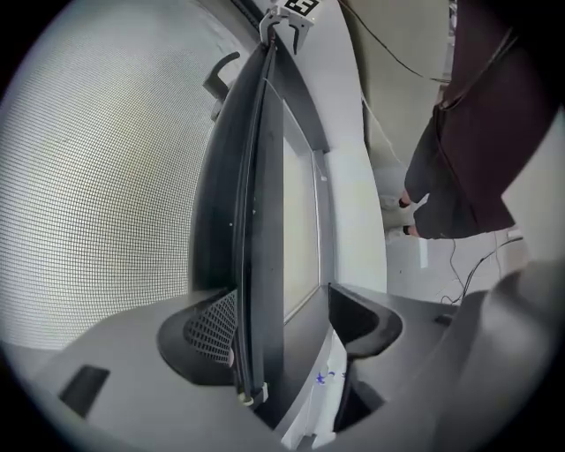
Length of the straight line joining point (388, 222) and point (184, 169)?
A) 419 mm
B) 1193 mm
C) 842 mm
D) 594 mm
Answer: B) 1193 mm
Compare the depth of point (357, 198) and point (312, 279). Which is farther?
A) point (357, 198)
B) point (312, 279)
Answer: A) point (357, 198)
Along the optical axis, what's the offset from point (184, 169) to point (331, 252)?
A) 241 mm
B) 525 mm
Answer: B) 525 mm
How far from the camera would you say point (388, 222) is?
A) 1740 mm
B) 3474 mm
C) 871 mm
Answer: C) 871 mm
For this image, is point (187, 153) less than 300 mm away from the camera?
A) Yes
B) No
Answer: A) Yes
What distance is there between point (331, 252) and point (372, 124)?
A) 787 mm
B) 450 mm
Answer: A) 787 mm
